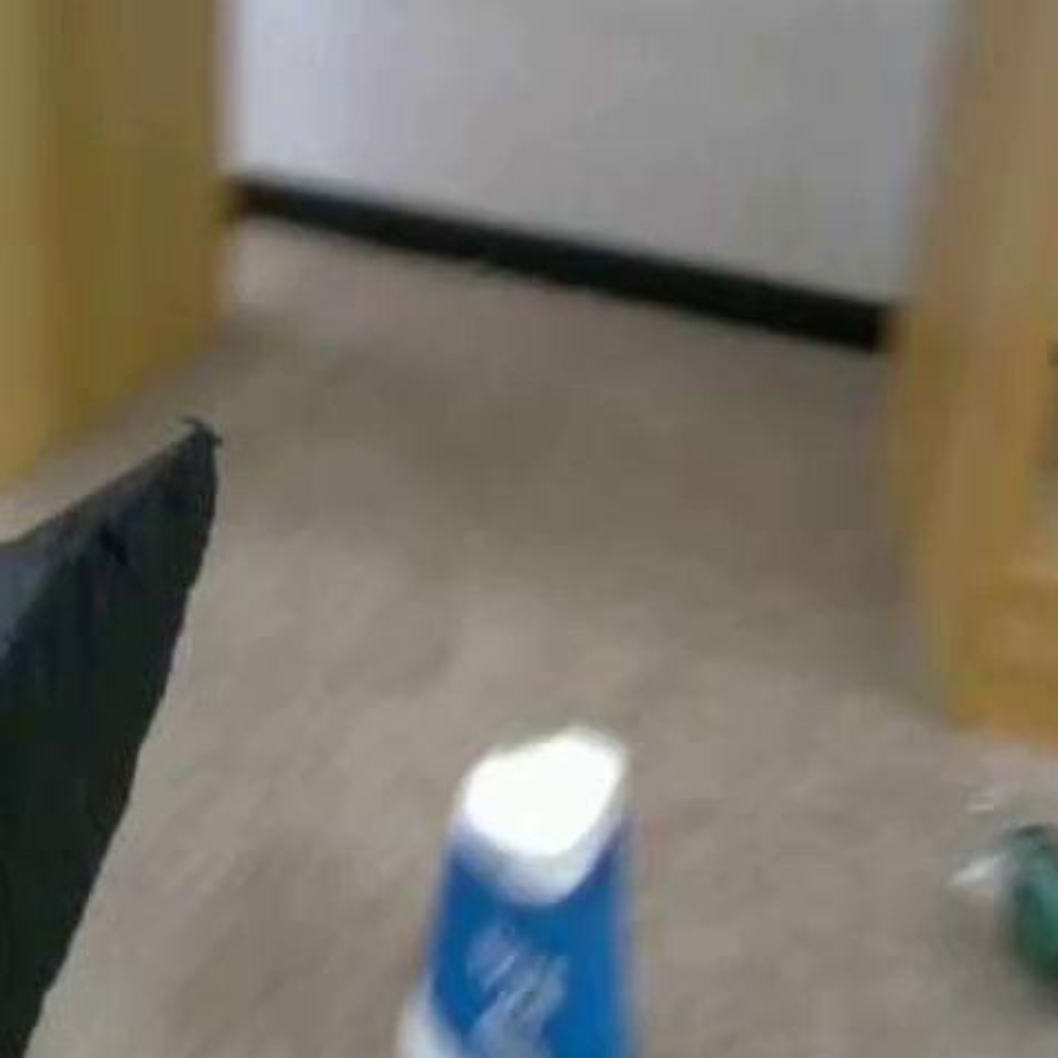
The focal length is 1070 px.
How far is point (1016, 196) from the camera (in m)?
0.670
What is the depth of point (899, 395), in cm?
93.1
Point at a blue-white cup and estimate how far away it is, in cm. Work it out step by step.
Pixel: (520, 1016)
Edge pixels: (427, 963), (626, 950)
Apparent size = √((626 - 427)² + (963 - 950)²) = 199 px
Actual size ≈ 8.0 cm
Depth = focal length × actual size / apparent size = 1070 × 8.0 / 199 = 43.0 cm
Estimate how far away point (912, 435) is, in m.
0.870
